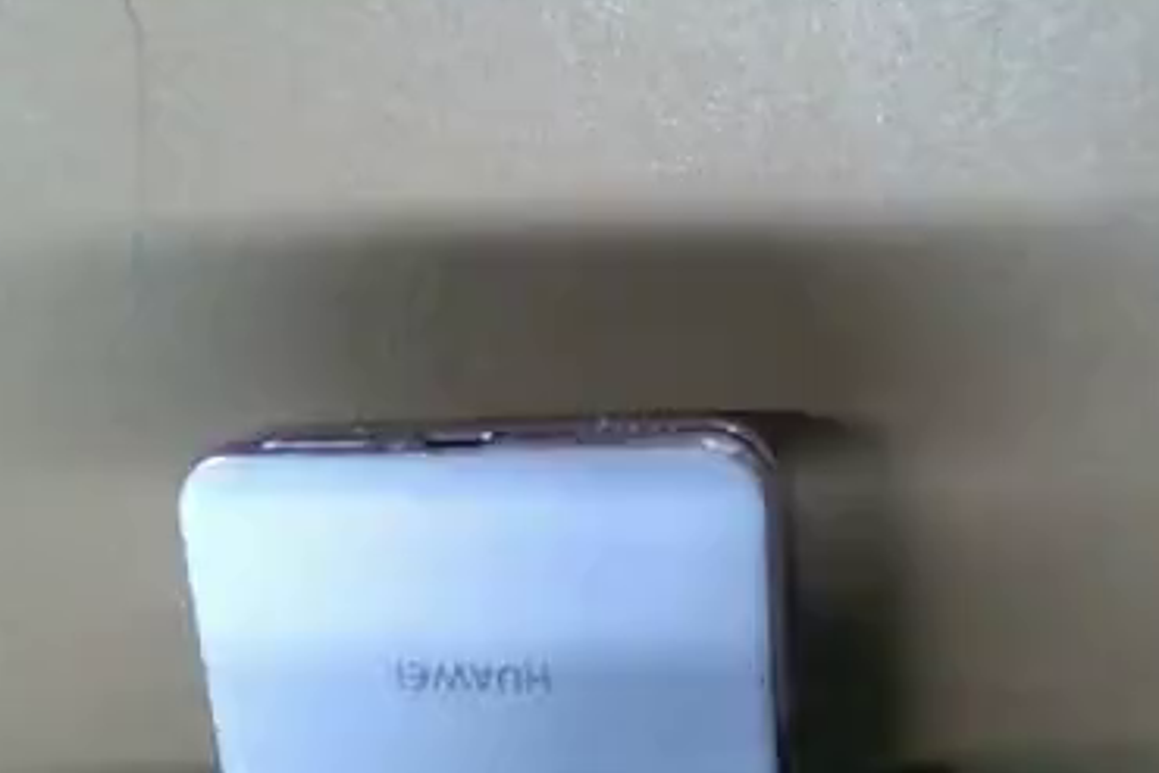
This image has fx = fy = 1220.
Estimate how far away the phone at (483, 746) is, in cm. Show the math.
Real size: about 7.0 cm
Edges: (217, 754), (787, 738)
Size in pixels = sqrt((787 - 217)^2 + (754 - 738)^2) = 570 px
Distance = focal length * real size / size in pixels = 1220 * 7.0 / 570 = 15.0 cm
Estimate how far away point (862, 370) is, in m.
0.151
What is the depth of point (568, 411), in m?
0.155
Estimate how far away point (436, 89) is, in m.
0.147
